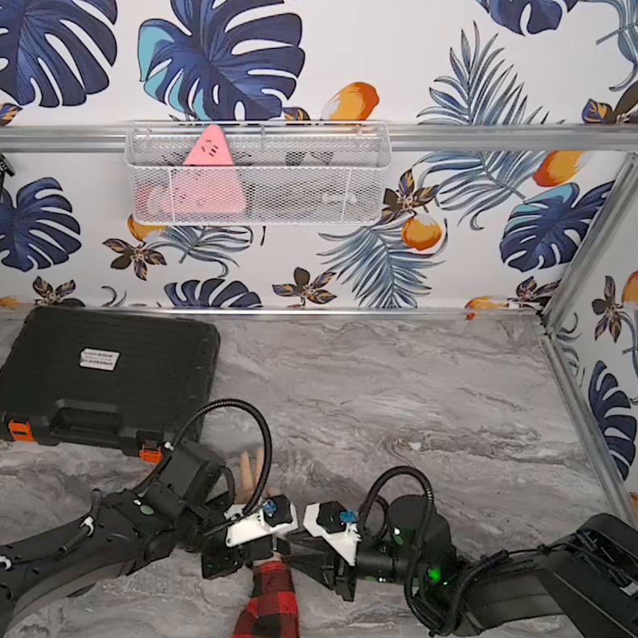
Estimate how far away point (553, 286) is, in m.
1.225
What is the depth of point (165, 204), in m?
0.918
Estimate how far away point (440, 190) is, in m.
1.052
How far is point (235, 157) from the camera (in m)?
0.936
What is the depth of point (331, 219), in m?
0.934
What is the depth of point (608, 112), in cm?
93.8
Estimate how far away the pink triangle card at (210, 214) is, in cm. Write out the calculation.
True size ≈ 10.0 cm
Edge pixels: (177, 214), (242, 214)
Size in pixels = 242 − 177 = 65 px
Focal length ≈ 600 px
Distance = focal length × true size ÷ size in pixels = 600 × 10.0 ÷ 65 = 92.3 cm
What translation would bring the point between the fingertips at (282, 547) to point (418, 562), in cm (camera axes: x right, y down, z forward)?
15.0, -2.1, -13.5
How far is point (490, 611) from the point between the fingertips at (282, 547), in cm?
29.4
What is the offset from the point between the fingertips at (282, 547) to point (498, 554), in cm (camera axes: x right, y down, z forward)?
21.0, -5.3, -21.5
